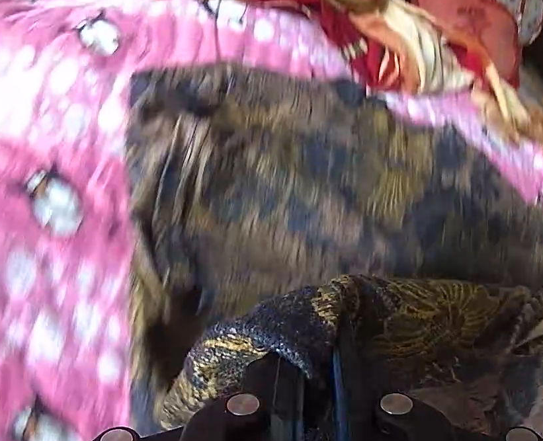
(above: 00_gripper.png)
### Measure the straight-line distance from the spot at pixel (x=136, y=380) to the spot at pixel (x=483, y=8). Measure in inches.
41.6 inches

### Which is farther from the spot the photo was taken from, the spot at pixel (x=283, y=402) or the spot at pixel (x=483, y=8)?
The spot at pixel (x=483, y=8)

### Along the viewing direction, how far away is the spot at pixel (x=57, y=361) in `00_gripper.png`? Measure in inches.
7.3 inches

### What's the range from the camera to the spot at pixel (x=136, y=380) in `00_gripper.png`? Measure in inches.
7.8 inches

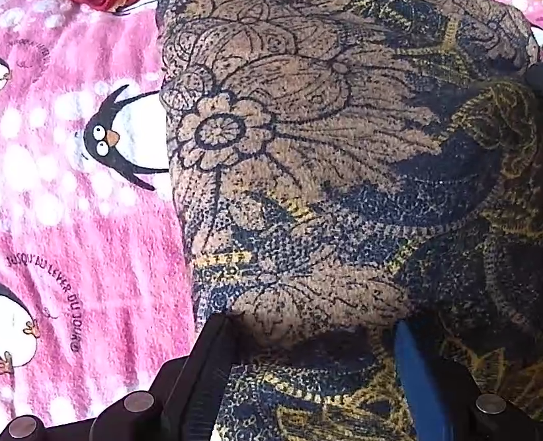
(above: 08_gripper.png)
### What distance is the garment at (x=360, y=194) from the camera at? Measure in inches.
4.7 inches

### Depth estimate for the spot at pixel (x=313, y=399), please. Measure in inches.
4.1 inches

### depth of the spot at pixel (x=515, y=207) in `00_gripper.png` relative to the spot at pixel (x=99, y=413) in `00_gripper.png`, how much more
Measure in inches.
7.8 inches

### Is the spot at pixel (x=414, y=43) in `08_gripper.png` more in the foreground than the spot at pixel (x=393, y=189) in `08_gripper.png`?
No

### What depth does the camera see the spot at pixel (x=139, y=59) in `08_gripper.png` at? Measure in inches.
7.4 inches

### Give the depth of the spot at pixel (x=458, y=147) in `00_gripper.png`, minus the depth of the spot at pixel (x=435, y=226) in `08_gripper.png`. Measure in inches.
10.4 inches

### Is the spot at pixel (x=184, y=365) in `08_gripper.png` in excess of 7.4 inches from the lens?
No

